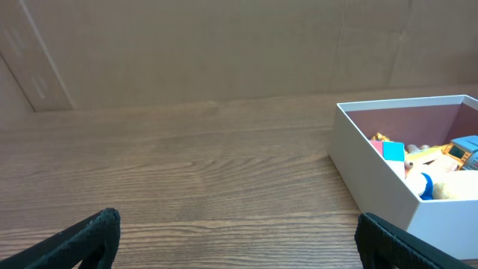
my fingertips and the toy truck: how far apart?
A. 33.5 cm
B. 71.2 cm
A. 33.5 cm

